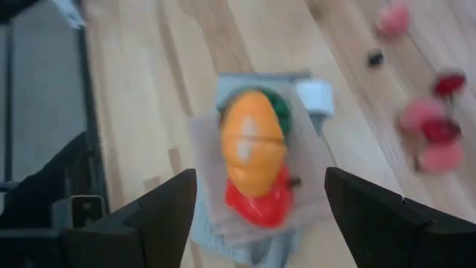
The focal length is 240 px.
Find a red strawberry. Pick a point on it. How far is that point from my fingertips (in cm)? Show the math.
Where the fingertips would meet: at (262, 177), depth ≈ 10.9 cm
Red strawberry: at (442, 129), depth ≈ 19.8 cm
Ahead = object depth − fingertip depth = 19.8 − 10.9 = 8.9 cm
Right of the fingertips ≈ 15.8 cm
Down from the fingertips ≈ -2.3 cm
Total distance = √(ahead² + right² + down²) = √(8.9² + 15.8² + (-2.3)²) = 18.3 cm
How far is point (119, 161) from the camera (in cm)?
31.8
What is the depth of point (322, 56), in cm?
27.2
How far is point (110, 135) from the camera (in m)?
0.332
